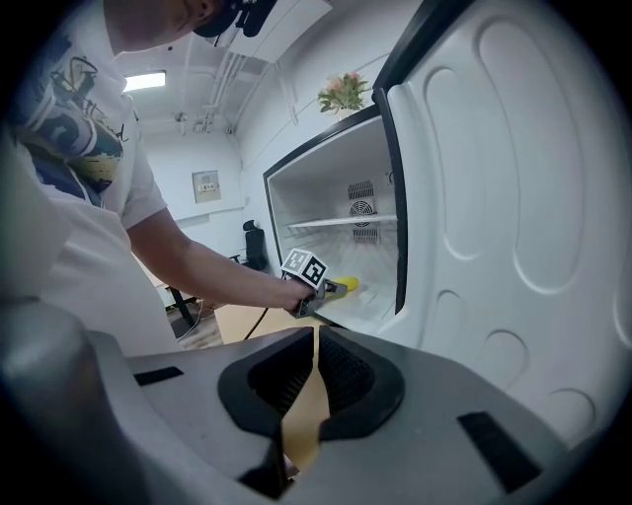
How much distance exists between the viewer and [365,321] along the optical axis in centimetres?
34.8

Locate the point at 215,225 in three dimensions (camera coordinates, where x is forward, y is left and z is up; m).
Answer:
(2.268, 1.738, 0.471)

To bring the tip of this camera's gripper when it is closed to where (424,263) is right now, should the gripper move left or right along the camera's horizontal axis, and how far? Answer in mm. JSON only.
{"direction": "right", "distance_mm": 110}

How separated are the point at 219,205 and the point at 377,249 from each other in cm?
273.3

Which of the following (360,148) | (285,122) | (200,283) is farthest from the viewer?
(285,122)

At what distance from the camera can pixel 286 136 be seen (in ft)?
4.409

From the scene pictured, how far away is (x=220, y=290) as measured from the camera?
0.796 feet

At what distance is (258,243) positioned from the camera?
2.383 m

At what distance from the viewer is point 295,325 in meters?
0.449

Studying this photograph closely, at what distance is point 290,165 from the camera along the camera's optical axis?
0.322 m

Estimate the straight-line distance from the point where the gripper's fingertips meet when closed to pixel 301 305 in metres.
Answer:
0.272

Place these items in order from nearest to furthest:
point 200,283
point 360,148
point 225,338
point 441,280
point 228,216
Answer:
point 441,280 → point 200,283 → point 360,148 → point 225,338 → point 228,216

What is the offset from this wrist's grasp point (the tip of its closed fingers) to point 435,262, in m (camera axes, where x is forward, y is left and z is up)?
(0.007, -0.113, 0.044)

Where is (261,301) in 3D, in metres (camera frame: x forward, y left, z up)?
(0.299, 0.118, -0.103)

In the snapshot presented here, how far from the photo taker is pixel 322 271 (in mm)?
359

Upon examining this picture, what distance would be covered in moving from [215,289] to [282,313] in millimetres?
331

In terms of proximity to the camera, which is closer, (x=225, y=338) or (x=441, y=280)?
(x=441, y=280)

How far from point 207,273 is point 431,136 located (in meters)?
0.339

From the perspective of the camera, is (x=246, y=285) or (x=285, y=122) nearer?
(x=246, y=285)

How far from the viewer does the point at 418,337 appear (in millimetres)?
139

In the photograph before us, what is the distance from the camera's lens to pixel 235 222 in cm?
249.2

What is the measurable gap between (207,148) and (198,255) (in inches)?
119.78

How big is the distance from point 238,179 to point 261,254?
1.492m

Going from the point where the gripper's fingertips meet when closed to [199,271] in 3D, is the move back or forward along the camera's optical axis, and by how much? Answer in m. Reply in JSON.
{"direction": "forward", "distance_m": 0.110}

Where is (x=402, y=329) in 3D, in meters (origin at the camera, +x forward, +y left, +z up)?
(0.150, -0.100, -0.090)

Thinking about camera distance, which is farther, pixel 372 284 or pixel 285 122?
pixel 285 122

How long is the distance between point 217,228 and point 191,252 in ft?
8.541
